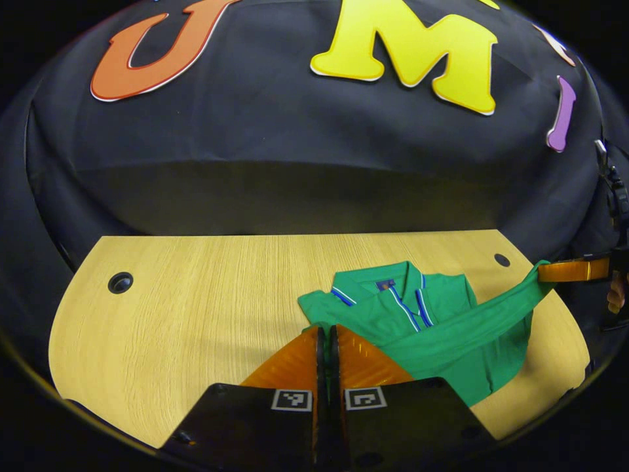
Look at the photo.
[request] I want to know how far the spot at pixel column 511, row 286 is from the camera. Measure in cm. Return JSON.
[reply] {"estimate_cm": 28.4}
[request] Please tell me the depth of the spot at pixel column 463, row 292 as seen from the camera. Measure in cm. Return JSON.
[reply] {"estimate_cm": 28.6}
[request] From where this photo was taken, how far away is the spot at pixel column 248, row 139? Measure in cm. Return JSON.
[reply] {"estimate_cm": 25.5}
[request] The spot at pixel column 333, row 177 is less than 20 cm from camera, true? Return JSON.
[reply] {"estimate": false}
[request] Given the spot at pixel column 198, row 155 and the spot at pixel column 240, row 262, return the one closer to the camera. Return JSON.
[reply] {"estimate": "spot at pixel column 198, row 155"}
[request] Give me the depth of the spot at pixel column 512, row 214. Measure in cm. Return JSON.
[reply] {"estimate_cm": 36.9}
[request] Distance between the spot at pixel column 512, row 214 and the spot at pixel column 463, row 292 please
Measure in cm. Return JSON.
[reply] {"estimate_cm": 33.3}
